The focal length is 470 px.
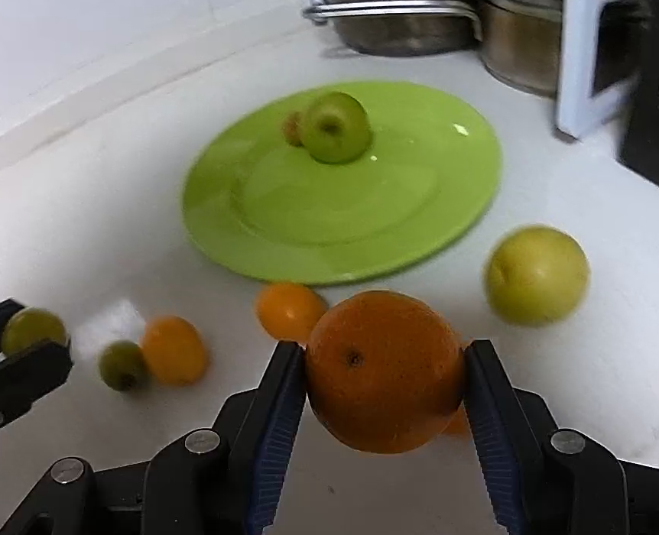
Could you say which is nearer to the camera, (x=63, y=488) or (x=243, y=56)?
(x=63, y=488)

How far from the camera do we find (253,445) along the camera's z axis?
83mm

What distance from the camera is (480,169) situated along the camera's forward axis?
0.928ft

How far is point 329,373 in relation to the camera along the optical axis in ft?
0.360

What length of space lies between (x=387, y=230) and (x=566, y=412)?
0.143m

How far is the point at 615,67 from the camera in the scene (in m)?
0.314

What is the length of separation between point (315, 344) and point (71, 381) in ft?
0.699

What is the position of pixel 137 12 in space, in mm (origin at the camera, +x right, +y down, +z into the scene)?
(-237, -293, 468)

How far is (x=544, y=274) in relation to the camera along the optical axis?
19.3 centimetres

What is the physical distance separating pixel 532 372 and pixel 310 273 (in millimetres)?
124

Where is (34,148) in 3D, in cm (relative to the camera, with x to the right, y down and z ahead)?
(-36.9, -13.4, 48.5)

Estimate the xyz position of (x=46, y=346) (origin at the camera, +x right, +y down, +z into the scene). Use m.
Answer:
(-0.098, 0.029, 0.141)

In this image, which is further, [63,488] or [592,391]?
[592,391]

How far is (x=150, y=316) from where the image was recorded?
0.904 ft

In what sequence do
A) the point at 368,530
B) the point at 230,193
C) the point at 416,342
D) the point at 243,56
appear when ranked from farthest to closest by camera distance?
the point at 243,56 → the point at 230,193 → the point at 368,530 → the point at 416,342

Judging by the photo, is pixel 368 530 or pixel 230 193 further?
pixel 230 193

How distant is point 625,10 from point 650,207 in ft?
0.533

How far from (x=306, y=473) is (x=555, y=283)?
5.46 inches

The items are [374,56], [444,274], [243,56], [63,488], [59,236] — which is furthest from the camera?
[243,56]

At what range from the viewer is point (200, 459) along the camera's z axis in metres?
0.077

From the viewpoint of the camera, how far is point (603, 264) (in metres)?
0.236

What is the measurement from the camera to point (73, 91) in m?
0.476

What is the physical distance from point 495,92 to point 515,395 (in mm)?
360
